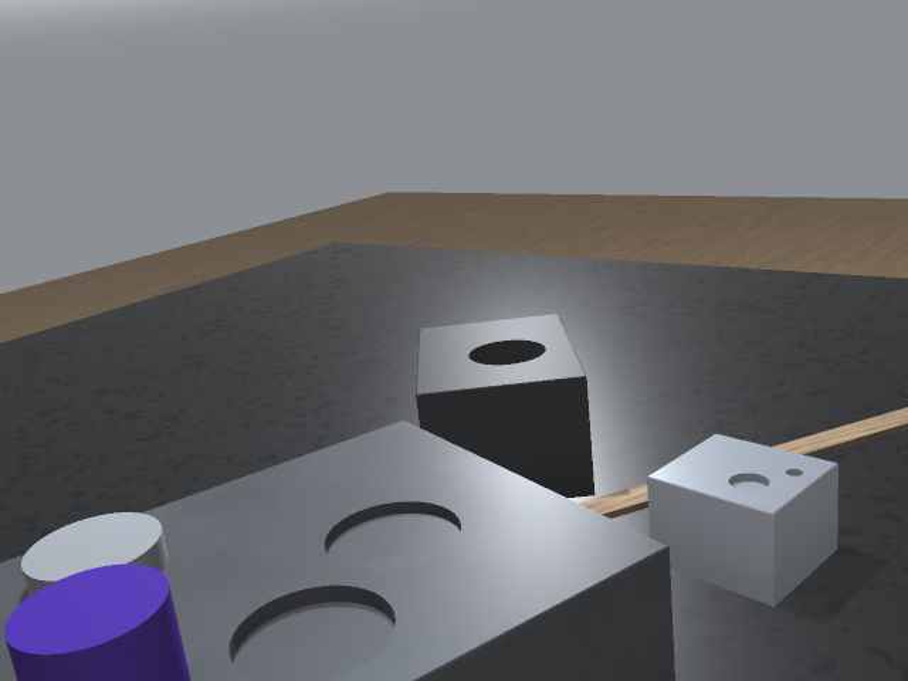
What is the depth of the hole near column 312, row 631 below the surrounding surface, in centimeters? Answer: 0.6 cm
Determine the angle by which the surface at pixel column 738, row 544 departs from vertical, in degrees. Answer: 0 deg
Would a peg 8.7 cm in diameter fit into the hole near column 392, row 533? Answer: nope
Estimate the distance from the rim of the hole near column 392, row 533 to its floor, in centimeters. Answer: 0.5 cm
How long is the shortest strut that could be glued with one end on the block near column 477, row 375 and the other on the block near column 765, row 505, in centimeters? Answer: 6.2 cm
